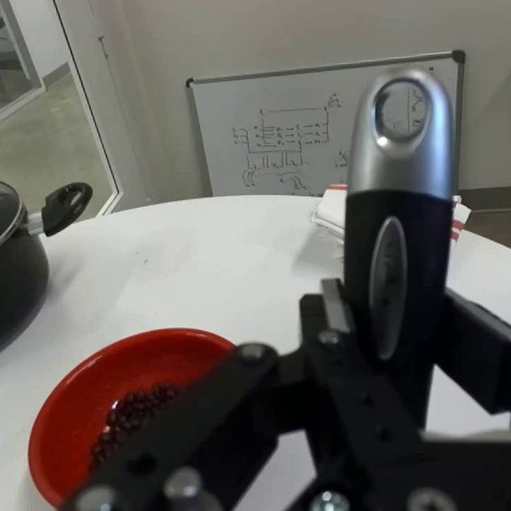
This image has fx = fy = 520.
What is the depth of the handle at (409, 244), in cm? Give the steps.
Real span ≈ 2.9 cm
Endpoints: (345, 240), (449, 248)
Span in the image = √((449 - 345)² + (248 - 240)²) = 104 px
Distance = focal length × real span / span in the image = 520 × 2.9 / 104 = 14.5 cm
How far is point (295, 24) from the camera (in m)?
1.712
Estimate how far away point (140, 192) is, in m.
2.014
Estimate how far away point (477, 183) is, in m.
2.014
